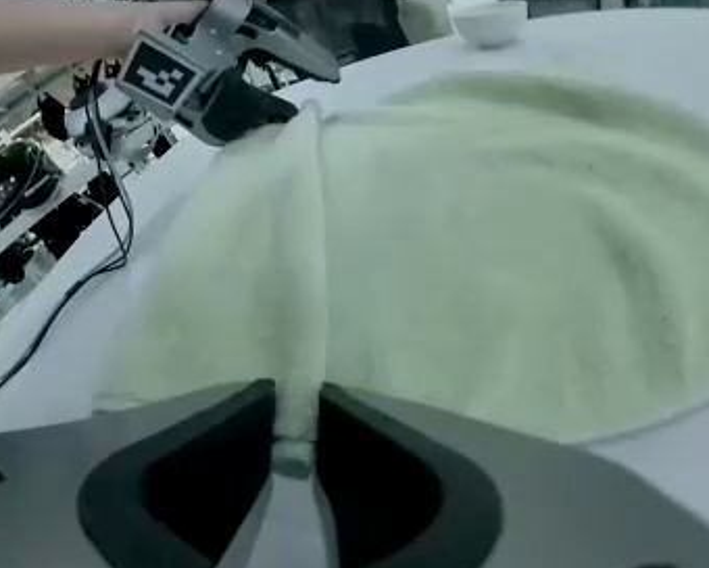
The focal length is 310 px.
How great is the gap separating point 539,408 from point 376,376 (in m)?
0.062

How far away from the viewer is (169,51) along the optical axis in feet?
0.468

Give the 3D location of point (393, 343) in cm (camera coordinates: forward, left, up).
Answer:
(13.0, -1.6, -2.4)

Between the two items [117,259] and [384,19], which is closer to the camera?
[117,259]

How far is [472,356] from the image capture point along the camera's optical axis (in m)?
0.124

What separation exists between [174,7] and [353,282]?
237 millimetres

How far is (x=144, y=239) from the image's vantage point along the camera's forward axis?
260 mm

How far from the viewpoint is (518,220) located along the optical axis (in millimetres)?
145

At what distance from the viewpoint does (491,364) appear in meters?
0.121

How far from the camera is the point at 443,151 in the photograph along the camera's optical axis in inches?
6.94

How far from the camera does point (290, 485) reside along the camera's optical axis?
0.356 feet

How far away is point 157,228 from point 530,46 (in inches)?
18.71

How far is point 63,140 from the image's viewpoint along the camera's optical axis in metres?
0.958

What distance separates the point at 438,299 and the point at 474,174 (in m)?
0.075

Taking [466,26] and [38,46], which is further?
[466,26]

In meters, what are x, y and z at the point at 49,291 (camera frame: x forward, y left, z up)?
(0.255, 0.337, -0.021)

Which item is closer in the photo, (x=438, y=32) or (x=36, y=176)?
(x=36, y=176)

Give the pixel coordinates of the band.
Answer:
(305,251)
